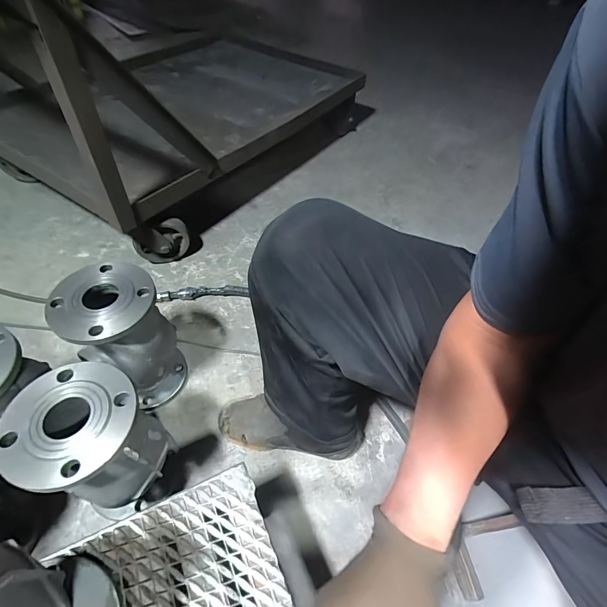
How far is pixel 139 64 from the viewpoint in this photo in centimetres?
134.4

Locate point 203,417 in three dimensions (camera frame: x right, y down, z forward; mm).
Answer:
(-203, 231, 709)

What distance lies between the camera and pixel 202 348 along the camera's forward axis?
80.4 centimetres

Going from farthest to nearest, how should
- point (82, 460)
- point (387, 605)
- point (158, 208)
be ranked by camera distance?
point (158, 208)
point (82, 460)
point (387, 605)

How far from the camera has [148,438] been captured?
51.0cm

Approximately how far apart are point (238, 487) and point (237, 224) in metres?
0.81

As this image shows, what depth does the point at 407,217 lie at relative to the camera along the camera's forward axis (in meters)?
1.22

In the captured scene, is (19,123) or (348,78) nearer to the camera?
(19,123)

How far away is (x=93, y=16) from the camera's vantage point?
1736 mm

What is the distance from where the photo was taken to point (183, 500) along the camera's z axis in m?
0.45

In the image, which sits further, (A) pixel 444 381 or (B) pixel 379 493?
(B) pixel 379 493

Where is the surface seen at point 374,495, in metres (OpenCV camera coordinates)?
(0.131, 0.354, 0.645)

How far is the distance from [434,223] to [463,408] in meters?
1.02

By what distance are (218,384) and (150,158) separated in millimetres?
651

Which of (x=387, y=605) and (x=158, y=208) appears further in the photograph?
(x=158, y=208)

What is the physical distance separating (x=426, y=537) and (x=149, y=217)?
2.604 ft

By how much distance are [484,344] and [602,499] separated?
142 millimetres

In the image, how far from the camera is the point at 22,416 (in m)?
0.42

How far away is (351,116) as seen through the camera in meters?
1.62

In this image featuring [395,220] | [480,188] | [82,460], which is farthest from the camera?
[480,188]

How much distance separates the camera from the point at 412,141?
5.611 ft

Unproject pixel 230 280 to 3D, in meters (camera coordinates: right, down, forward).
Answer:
(-0.196, -0.063, 0.941)

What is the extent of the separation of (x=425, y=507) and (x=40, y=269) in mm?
1033
